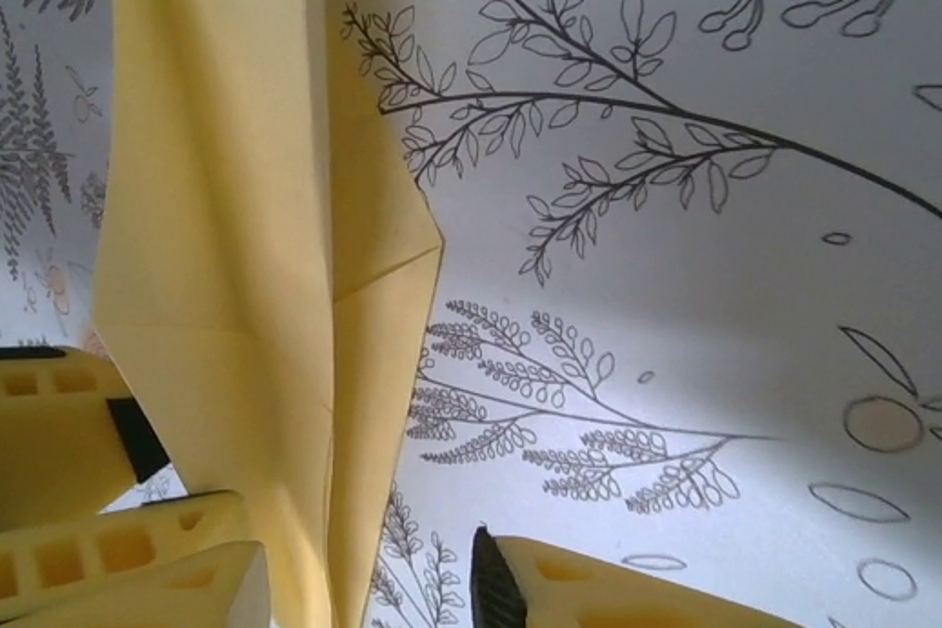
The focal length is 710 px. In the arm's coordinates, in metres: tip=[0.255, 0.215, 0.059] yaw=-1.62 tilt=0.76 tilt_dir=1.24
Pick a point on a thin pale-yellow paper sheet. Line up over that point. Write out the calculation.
Thin pale-yellow paper sheet: at (271, 246)
Spot straight below the gripper: (555, 445)
Error right in the picture ≈ -0.058 m
Error up in the picture ≈ 0.032 m
Picture right, in the arm's axes = (cos(yaw), sin(yaw)) = (cos(-1.62), sin(-1.62)) = (-0.049, -0.999)
Picture up, in the arm's axes = (-sin(yaw), cos(yaw)) = (0.999, -0.049)
Move = error right × picture right + error up × picture up = -0.058 × (-0.049, -0.999) + 0.032 × (0.999, -0.049) = (0.035, 0.056) m
Target = tip + move = (0.255, 0.215) + (0.035, 0.056) = (0.290, 0.271) m
Length of the move = √(0.035² + 0.056²) = 0.066 m
Already lined up (within 0.02 m)? 0.066 ≥ 0.02, so no
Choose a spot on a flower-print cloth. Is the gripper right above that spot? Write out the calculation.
Flower-print cloth: at (659, 82)
Spot straight below the gripper: (555, 445)
Error right in the picture ≈ 0.015 m
Error up in the picture ≈ 0.062 m
Picture right, in the arm's axes = (cos(yaw), sin(yaw)) = (cos(-1.62), sin(-1.62)) = (-0.049, -0.999)
Picture up, in the arm's axes = (-sin(yaw), cos(yaw)) = (0.999, -0.049)
Move = error right × picture right + error up × picture up = 0.015 × (-0.049, -0.999) + 0.062 × (0.999, -0.049) = (0.061, -0.018) m
Target = tip + move = (0.255, 0.215) + (0.061, -0.018) = (0.316, 0.197) m
Length of the move = √(0.061² + (-0.018)²) = 0.064 m
Lined up (within 0.02 m)? 0.064 ≥ 0.02, so no
